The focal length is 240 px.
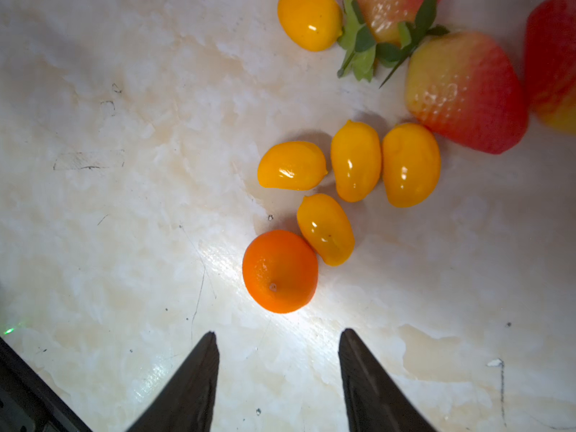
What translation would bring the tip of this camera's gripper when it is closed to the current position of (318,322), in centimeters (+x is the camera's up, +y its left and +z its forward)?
(-1.4, -2.1, 5.7)

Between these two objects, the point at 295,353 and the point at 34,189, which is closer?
the point at 295,353

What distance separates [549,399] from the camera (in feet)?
0.434

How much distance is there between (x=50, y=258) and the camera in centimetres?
19.5

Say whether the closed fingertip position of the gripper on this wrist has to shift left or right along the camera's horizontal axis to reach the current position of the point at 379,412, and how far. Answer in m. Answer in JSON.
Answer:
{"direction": "right", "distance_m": 0.027}

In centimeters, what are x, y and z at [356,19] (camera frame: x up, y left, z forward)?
(8.6, -3.2, 11.2)

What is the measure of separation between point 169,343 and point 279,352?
0.273ft

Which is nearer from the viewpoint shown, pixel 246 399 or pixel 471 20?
pixel 471 20

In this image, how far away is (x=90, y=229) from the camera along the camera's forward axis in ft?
0.605

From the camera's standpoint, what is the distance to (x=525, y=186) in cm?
12.6

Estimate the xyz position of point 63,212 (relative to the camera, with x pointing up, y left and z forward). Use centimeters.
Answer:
(0.3, 18.2, 18.9)

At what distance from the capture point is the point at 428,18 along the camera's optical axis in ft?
0.340

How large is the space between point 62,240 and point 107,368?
0.103 meters

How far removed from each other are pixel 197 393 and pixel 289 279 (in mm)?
60

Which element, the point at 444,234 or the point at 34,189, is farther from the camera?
the point at 34,189

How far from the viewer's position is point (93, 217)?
0.183m

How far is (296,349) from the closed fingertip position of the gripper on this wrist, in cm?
6.9

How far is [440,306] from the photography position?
139 mm

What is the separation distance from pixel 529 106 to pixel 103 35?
262mm

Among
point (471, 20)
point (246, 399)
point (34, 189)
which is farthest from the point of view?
point (34, 189)

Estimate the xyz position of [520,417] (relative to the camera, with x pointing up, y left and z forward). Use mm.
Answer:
(-99, -122, 135)

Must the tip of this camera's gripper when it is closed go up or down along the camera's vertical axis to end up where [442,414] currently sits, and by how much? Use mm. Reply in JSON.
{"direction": "down", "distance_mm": 57}

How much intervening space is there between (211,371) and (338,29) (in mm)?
154

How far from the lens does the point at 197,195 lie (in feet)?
0.535

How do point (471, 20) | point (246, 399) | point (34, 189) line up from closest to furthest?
point (471, 20)
point (246, 399)
point (34, 189)

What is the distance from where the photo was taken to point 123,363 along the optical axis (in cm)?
18.8

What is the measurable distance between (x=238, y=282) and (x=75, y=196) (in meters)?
0.147
